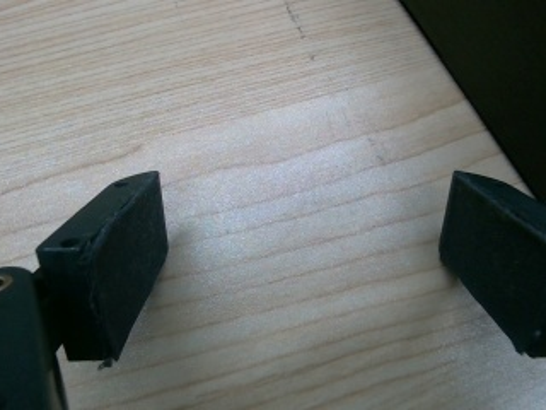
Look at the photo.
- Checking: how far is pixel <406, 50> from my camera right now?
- 13.2 cm
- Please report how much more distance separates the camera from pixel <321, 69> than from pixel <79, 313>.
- 6.4 cm
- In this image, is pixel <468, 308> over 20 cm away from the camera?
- no
